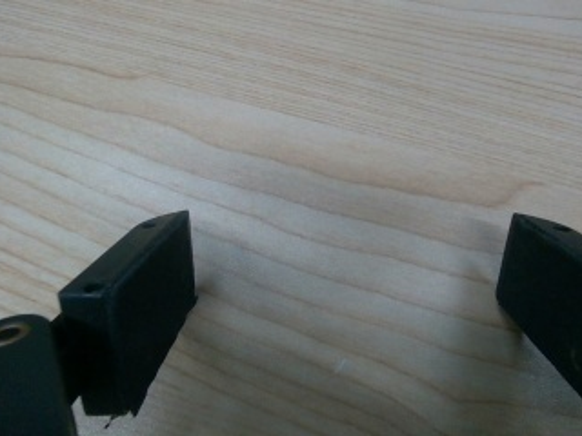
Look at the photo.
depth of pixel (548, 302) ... 75 millimeters.
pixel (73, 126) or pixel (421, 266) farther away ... Pixel (73, 126).
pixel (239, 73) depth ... 141 millimeters.
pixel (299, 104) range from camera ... 133 millimeters.
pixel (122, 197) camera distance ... 119 millimeters.
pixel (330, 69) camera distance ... 140 millimeters.
